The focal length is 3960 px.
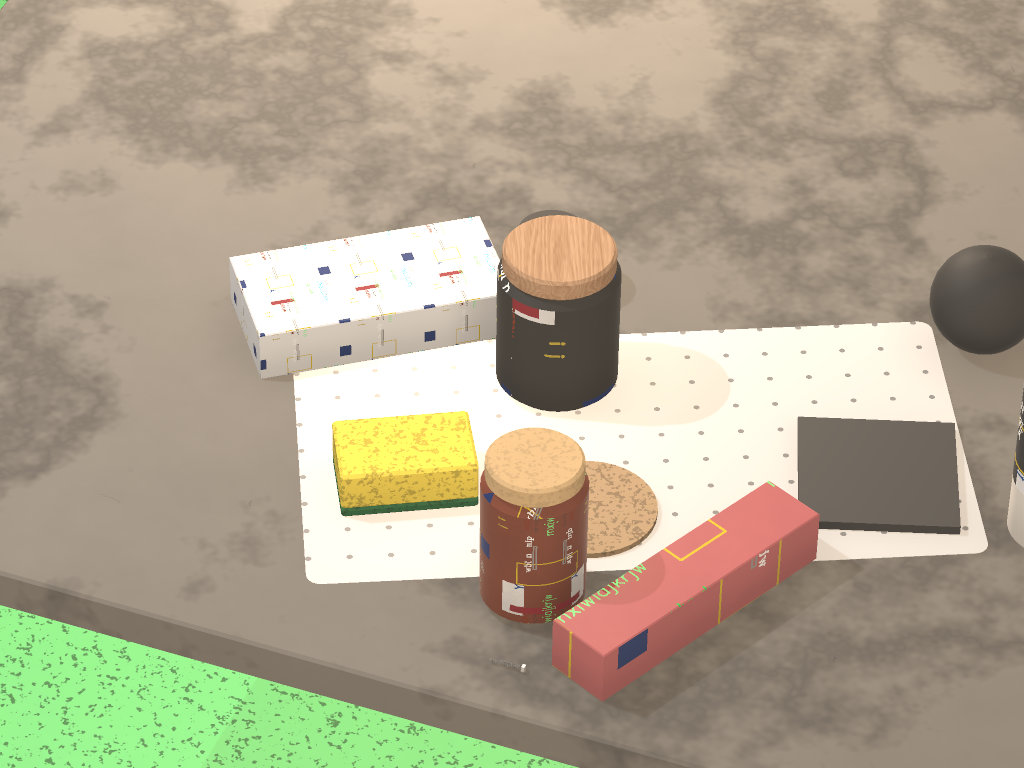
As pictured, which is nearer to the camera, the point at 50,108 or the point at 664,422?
the point at 664,422

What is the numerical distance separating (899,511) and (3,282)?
0.630 m

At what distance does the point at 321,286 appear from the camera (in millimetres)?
2604

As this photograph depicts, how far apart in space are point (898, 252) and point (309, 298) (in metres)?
0.412

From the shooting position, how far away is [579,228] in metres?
2.538

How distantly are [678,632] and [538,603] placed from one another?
86 mm

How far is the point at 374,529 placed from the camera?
2.474 meters

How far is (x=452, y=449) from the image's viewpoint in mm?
2483

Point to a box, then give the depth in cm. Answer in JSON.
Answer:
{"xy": [366, 296], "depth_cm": 259.6}

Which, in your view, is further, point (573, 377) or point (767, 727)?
point (573, 377)

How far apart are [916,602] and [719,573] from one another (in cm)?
13.0

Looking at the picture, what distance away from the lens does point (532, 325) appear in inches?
99.05

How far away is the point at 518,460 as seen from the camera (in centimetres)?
235.7

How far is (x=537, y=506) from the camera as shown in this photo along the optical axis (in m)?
2.344

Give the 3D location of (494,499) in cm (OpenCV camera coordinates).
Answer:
(-1.0, 6.9, 235.7)

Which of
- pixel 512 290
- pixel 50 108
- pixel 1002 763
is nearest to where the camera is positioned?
pixel 1002 763

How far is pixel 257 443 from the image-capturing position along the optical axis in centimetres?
253.7

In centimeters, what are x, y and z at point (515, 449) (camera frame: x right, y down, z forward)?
(0.2, 3.9, 236.5)
